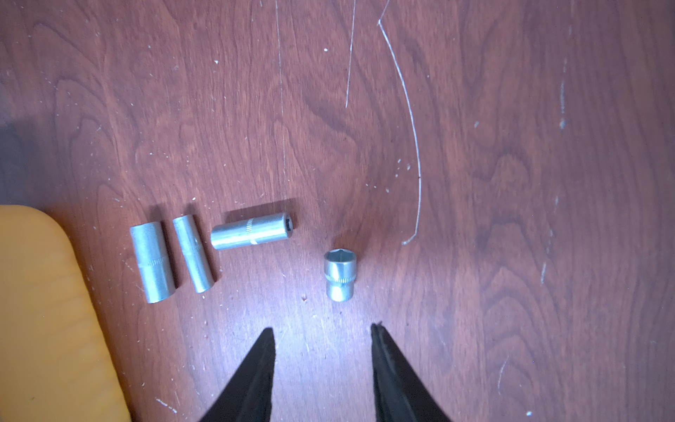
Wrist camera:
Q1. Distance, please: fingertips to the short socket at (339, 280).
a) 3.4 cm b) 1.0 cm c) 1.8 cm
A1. a

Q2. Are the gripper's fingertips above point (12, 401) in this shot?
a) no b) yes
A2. b

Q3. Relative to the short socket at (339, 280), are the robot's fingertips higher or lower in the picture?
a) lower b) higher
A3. a

